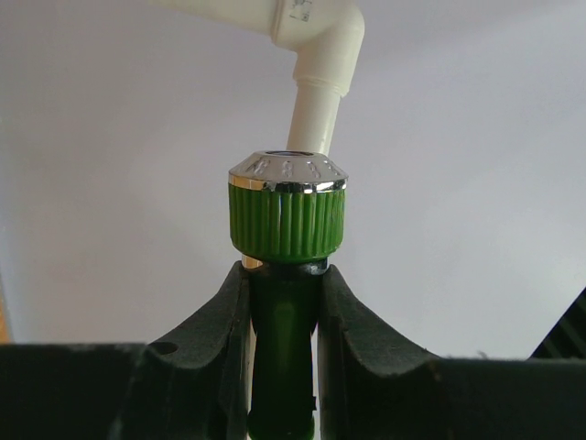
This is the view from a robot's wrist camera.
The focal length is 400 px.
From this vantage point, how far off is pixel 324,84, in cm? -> 21.5 centimetres
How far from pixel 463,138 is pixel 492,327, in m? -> 0.371 metres
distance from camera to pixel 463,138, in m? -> 0.531 metres
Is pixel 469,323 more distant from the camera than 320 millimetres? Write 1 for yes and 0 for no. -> 1
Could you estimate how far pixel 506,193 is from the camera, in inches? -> 22.6 inches
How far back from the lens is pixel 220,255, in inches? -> 24.2 inches
